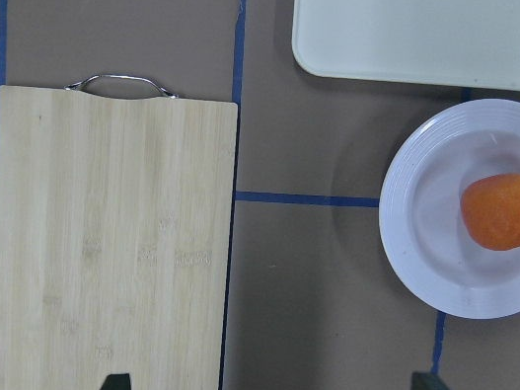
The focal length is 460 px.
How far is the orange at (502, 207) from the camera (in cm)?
44.1
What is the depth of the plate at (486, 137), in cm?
46.9
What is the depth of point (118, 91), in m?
0.464
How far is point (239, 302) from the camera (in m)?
0.493
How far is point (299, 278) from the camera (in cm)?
49.2
